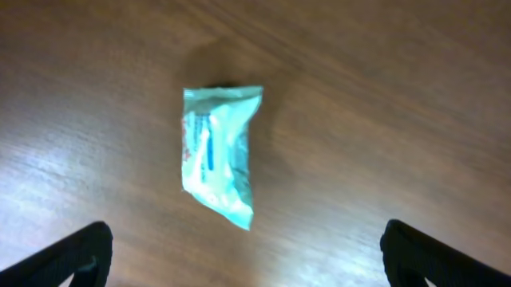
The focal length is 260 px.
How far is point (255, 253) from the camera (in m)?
0.298
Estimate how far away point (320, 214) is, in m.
0.289
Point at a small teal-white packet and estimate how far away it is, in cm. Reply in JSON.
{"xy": [220, 108], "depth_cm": 20.7}
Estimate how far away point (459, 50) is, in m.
0.251
